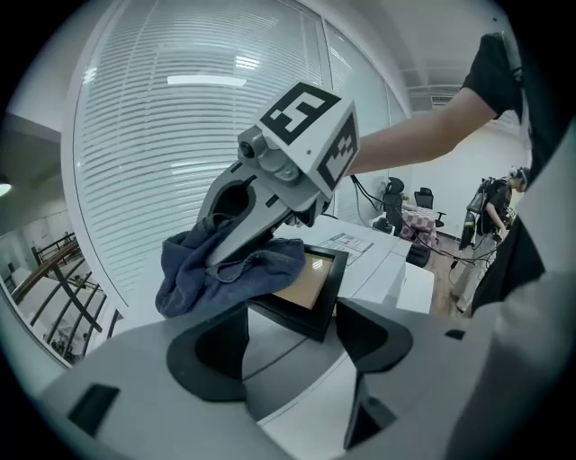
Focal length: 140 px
Q: Give me the range from the camera to the point @ column 194, row 278. [inches] Reply in plain English.
A: Maybe 3.7 in.
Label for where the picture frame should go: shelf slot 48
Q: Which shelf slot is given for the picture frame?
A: The picture frame should go in shelf slot 48.
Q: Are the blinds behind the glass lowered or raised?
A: The blinds are lowered.
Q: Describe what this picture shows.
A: A hand-held gripper with black-and-white markers holds a dark blue cloth against a dark-framed item on a white table, in an office-like room with another person in the background.
Q: What distance is the point at column 406, row 236 from the camera at, in inches? Reply in plain English.
A: 59.8 in.
Q: What depth does the camera see the point at column 190, row 294 at, in inches? Reply in plain English.
A: Its depth is about 3.5 in.
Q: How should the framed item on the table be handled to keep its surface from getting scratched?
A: Gently, holding it by the edges
Q: Could you estimate how far the point at column 293, row 290 is from the camera, in inches? Reply in plain English.
A: The depth is 3.7 in.
